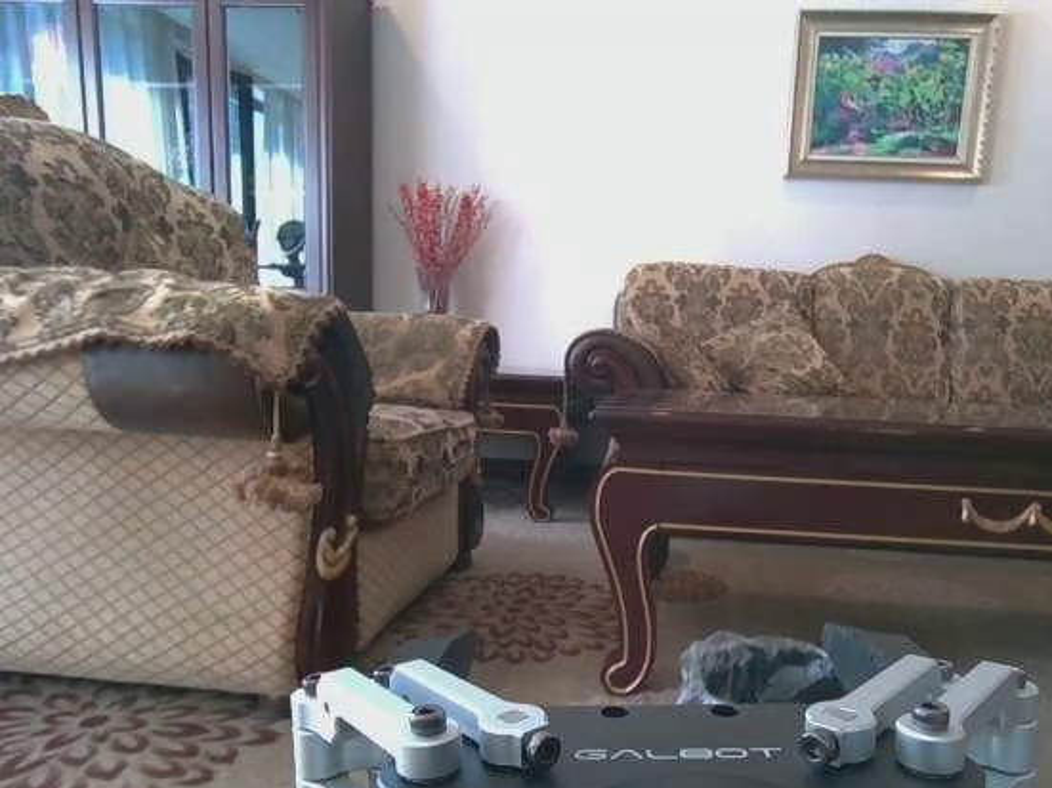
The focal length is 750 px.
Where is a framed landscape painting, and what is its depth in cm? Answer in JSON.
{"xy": [892, 90], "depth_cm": 296.5}
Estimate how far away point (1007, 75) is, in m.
2.933
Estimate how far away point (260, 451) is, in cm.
107.5
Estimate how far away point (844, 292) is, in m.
2.853
